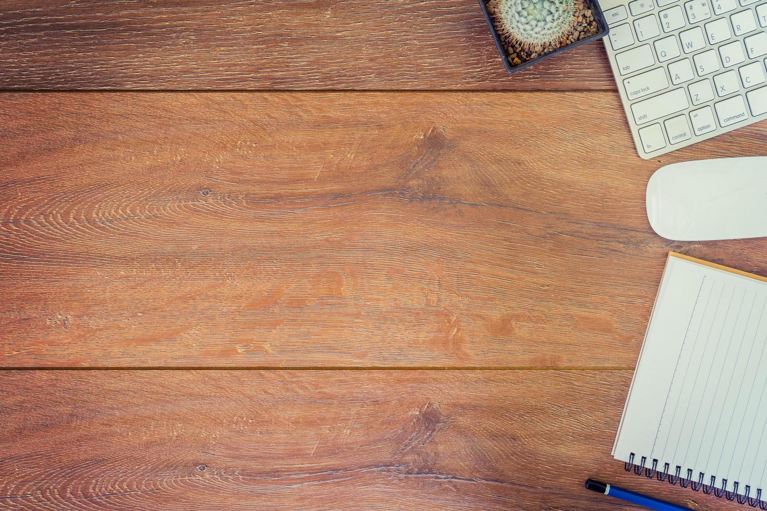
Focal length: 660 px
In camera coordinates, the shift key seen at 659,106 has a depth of 18.7 in.
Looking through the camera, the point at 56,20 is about 18.7 in away.
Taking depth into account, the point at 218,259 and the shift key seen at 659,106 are 13.3 in apart.
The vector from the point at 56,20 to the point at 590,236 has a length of 16.4 in.
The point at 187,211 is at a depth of 19.2 in.
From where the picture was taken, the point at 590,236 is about 19.3 in away.
